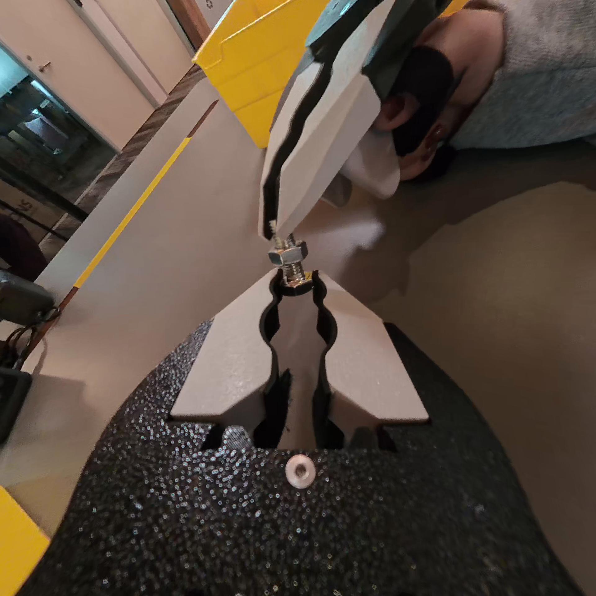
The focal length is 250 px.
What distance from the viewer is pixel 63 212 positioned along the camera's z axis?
3044mm

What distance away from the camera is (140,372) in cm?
21.9

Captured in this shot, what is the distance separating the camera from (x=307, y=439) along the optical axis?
0.14m

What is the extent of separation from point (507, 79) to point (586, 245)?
3.68 inches

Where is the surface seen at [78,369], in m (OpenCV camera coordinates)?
(-0.228, 0.075, 0.259)

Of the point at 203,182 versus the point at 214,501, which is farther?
the point at 203,182

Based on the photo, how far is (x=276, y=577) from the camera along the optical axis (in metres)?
0.04

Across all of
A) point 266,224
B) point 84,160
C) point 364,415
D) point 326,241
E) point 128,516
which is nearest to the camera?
point 128,516

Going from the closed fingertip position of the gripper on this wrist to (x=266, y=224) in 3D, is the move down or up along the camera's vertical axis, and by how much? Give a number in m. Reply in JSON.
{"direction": "up", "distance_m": 0.019}

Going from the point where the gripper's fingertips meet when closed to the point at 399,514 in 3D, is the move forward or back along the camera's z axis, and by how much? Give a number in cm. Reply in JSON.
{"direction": "back", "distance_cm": 10.8}

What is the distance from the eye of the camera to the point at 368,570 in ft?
0.13

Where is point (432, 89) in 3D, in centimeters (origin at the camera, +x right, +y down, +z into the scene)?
(5.7, -8.7, 10.5)

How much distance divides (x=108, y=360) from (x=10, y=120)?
4054 mm

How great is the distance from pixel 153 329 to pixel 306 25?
0.959 ft

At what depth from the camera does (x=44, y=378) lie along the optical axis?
0.910ft

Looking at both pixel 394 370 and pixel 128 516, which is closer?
pixel 128 516

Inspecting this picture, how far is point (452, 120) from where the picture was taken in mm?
155

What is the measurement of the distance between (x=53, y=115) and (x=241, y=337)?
14.364 feet

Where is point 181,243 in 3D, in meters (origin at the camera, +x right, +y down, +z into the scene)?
(-0.138, -0.065, 0.295)

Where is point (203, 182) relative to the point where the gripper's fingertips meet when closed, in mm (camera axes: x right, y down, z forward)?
(-131, -146, 195)

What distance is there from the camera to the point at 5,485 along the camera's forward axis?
0.22m

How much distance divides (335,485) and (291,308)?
141mm

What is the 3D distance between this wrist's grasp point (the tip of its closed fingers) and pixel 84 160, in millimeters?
4345

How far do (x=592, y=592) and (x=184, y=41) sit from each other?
5728mm

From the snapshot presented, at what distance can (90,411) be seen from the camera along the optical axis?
222 millimetres

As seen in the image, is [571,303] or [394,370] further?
[571,303]

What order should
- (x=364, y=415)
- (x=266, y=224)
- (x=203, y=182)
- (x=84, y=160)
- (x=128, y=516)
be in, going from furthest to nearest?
(x=84, y=160), (x=203, y=182), (x=266, y=224), (x=364, y=415), (x=128, y=516)
